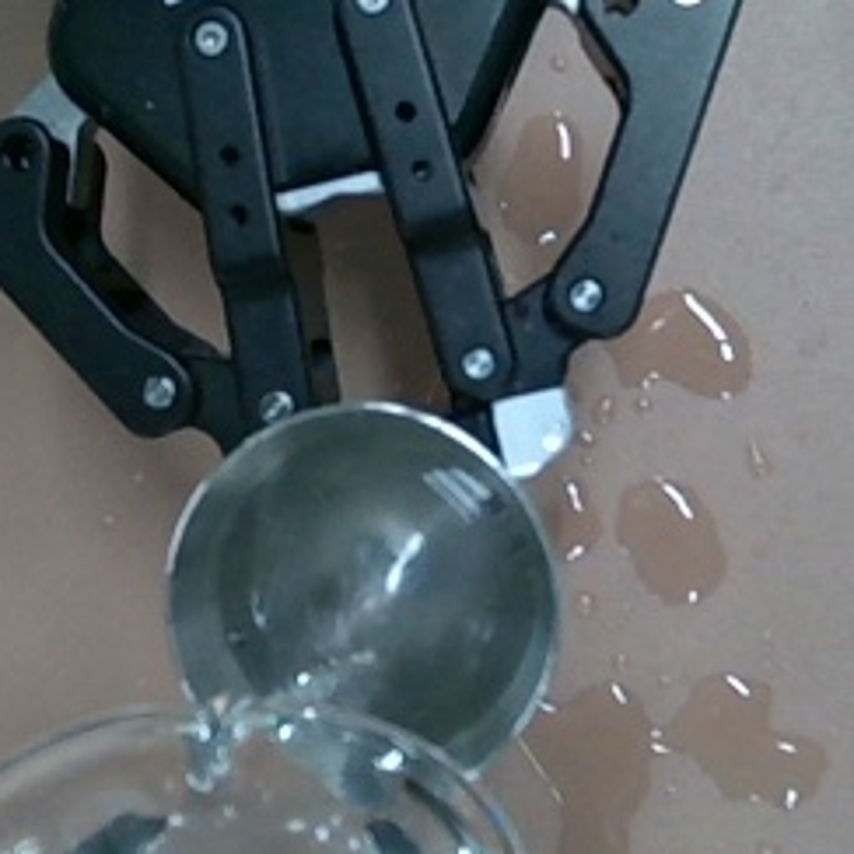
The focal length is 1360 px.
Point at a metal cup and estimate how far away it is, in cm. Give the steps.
Position in the image: (362, 561)
Opposite edges: (181, 522), (557, 618)
Apparent span = sqrt((557 - 181)^2 + (618 - 522)^2) = 388 px
Physical span ≈ 5.1 cm
Distance from the camera = focal length * physical span / apparent span = 1360 * 5.1 / 388 = 17.9 cm
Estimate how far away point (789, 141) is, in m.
0.290
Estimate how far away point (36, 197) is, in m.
0.206
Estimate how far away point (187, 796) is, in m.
0.126
